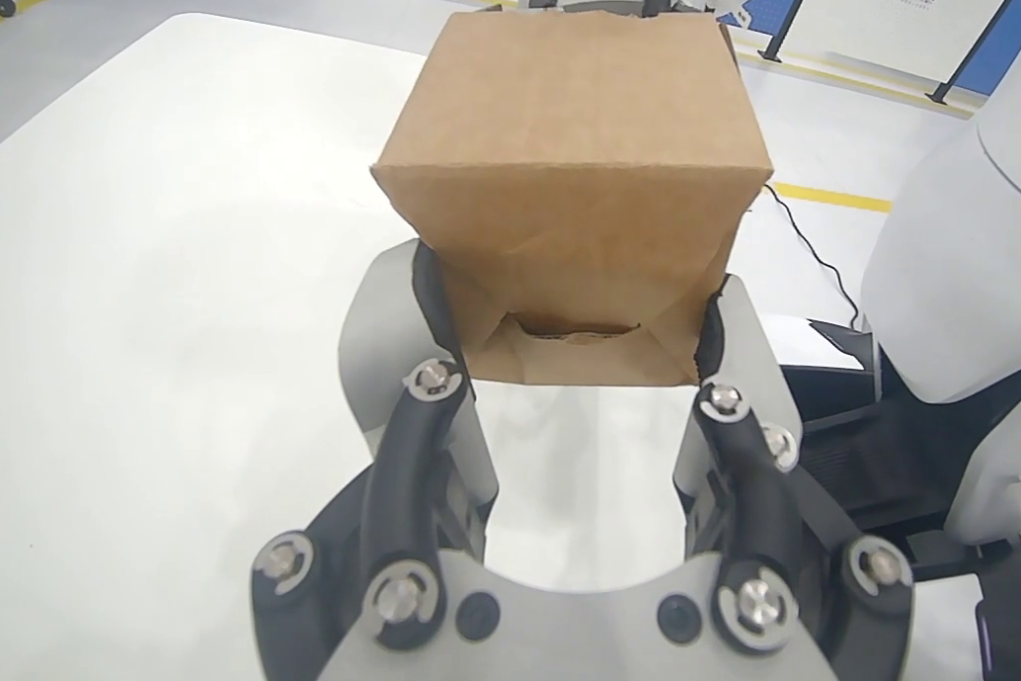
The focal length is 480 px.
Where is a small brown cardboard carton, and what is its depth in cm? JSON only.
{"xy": [582, 168], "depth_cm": 8.6}
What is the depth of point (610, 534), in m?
0.272
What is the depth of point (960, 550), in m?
0.616
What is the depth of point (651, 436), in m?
0.325
